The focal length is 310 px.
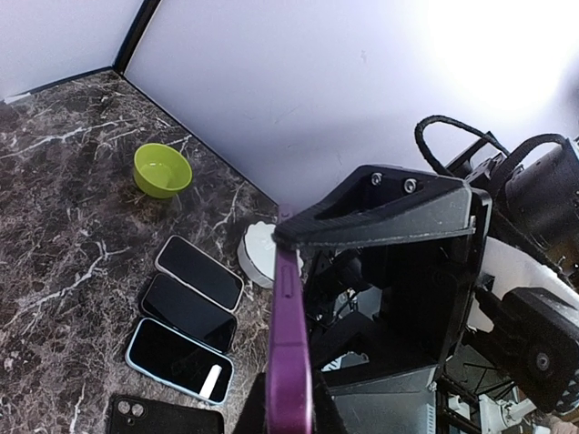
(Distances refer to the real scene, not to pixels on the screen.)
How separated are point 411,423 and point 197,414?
51.9 centimetres

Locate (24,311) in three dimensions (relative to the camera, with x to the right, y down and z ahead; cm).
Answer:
(-32.5, 11.6, 27.4)

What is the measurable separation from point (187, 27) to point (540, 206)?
2.590 ft

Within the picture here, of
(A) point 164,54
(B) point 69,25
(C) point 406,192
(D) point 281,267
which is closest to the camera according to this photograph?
(D) point 281,267

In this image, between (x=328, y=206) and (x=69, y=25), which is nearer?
(x=328, y=206)

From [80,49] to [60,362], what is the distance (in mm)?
647

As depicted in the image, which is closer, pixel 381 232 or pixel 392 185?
pixel 381 232

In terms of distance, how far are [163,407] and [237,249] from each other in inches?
12.80

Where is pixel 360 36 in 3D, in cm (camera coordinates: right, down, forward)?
(15.3, -38.2, 57.7)

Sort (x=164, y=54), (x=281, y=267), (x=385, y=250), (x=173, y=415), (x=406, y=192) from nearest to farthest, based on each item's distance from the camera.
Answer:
(x=281, y=267) → (x=406, y=192) → (x=385, y=250) → (x=173, y=415) → (x=164, y=54)

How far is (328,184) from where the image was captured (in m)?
0.779

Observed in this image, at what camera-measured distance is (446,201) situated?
114 mm

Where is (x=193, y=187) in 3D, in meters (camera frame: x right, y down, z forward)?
(-0.193, -0.059, 0.609)

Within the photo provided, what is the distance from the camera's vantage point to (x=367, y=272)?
0.181 metres

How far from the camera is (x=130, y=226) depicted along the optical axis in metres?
0.460

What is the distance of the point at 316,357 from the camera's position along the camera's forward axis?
15.2 centimetres

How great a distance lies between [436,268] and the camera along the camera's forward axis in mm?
142

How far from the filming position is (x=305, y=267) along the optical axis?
2.270 ft

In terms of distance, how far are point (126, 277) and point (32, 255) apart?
144mm

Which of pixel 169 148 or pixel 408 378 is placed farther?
pixel 169 148

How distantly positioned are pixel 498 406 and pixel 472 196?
105.3 cm

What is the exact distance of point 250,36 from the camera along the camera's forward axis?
2.072 feet

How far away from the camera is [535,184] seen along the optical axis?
14.8 cm
